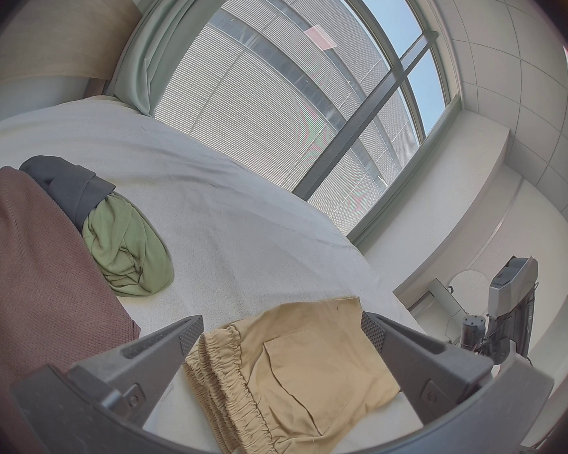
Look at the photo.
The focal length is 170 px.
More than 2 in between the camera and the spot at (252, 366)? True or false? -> True.
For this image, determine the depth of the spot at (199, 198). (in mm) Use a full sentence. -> The distance between the lens and the spot at (199, 198) is 379 mm.
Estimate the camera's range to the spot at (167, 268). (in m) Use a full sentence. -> In this image, the depth of the spot at (167, 268) is roughly 0.179 m.
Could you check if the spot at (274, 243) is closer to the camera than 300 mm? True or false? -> False.
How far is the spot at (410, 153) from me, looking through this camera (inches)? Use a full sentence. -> The estimated depth of the spot at (410, 153) from the camera is 71.0 in.
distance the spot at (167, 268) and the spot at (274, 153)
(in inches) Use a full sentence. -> Going straight from the spot at (167, 268) to the spot at (274, 153) covers 50.1 in.
